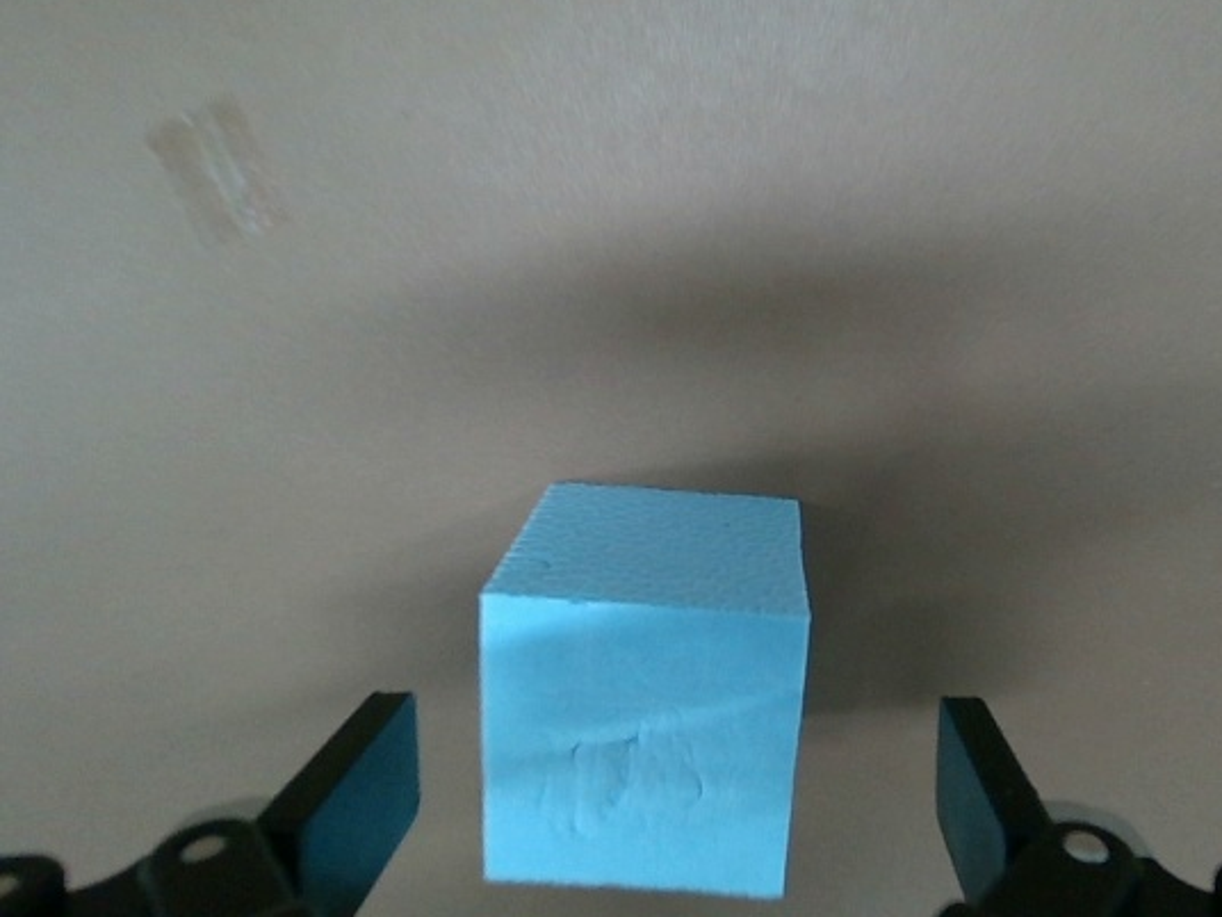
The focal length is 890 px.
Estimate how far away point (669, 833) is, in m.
0.155
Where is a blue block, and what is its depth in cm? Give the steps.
Position in the image: (646, 614)
Edge pixels: (483, 678), (802, 699)
Size in the image = √((802 - 483)² + (699 - 678)²) = 320 px
Real size ≈ 5.4 cm
Depth = focal length · real size / size in the image = 890 · 5.4 / 320 = 15.0 cm
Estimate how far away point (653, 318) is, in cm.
20.2
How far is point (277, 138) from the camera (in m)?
0.192
